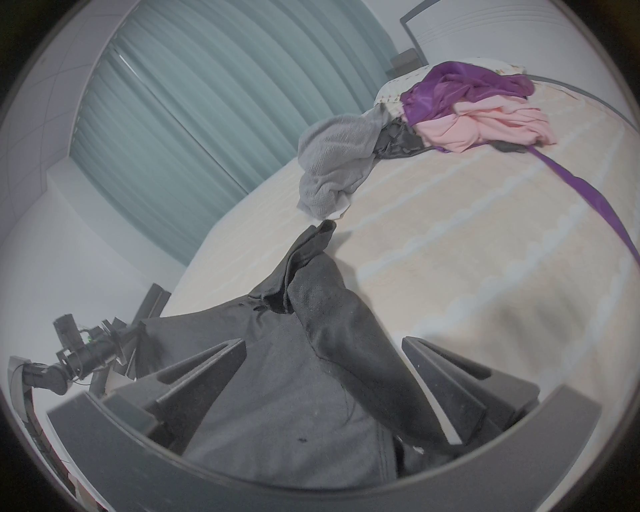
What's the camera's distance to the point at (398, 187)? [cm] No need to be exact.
23 cm or so.
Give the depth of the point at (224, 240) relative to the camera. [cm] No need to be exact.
It's about 66 cm away.
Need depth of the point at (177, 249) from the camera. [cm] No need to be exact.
It's about 192 cm away.
